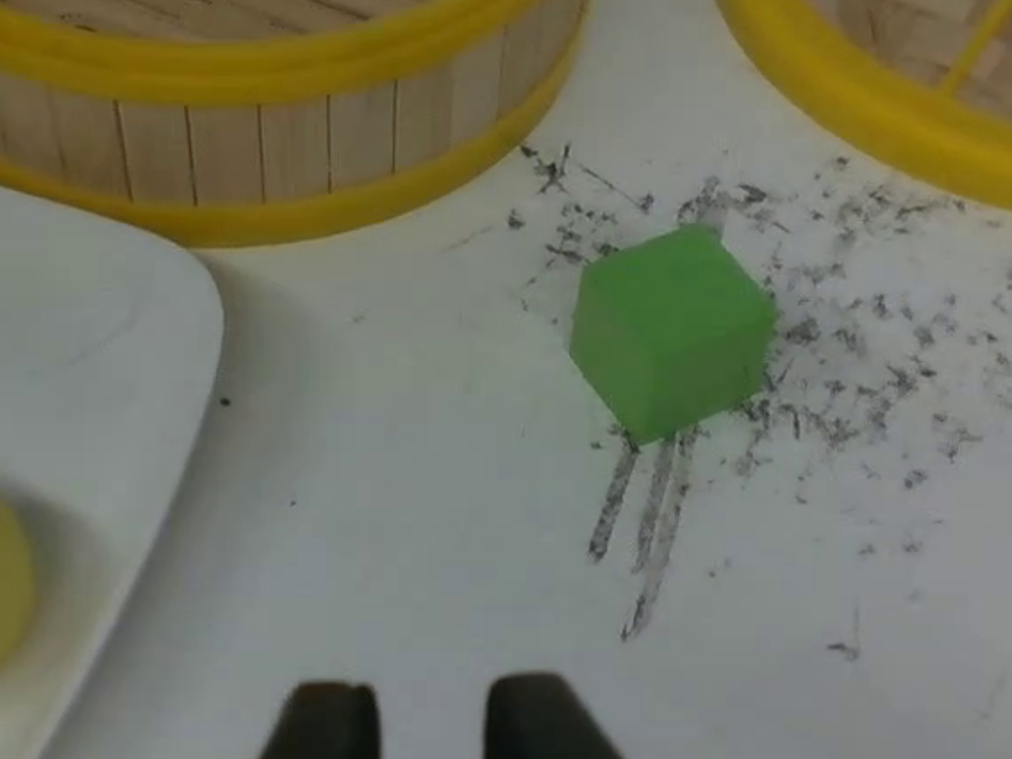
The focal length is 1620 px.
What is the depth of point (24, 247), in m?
0.424
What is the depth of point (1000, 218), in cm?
45.2
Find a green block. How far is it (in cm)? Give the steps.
Position in the image: (671, 318)
Opposite edges: (582, 371), (761, 289)
Apparent size = √((761 - 582)² + (371 - 289)²) = 197 px
True size ≈ 4.9 cm
Depth = focal length × true size / apparent size = 1620 × 4.9 / 197 = 40.3 cm
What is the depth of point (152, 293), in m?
0.404
